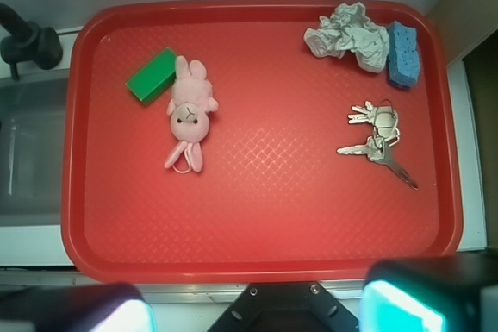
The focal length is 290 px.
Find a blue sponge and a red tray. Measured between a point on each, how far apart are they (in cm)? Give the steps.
Blue sponge: pixel (403, 54), depth ≈ 30.4 cm
Red tray: pixel (259, 241), depth ≈ 29.9 cm
Gap across the image ≈ 26.1 cm
Depth gap = 30.4 − 29.9 = 0.5 cm
Distance = √(gap across the image² + depth gap²) = √(26.1² + 0.5²) = 26.1 cm
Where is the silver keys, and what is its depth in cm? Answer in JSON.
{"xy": [379, 139], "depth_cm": 31.0}
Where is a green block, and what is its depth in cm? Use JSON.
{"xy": [152, 76], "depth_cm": 30.5}
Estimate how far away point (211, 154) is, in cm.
30.7
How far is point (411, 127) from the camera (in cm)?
31.3
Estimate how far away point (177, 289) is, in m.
0.300
